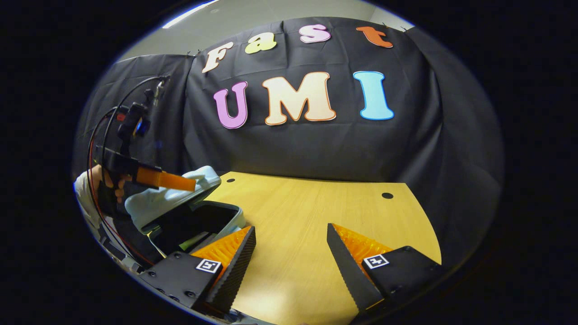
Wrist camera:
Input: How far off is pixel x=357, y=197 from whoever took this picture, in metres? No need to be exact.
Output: 0.56 metres
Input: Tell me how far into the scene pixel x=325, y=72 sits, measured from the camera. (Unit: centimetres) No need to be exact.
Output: 57 centimetres
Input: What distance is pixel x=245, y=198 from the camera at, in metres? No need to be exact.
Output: 0.63 metres
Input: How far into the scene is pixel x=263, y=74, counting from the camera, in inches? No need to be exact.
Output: 26 inches
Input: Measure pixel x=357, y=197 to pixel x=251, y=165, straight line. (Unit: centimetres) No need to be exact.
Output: 63 centimetres
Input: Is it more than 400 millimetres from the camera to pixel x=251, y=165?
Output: yes
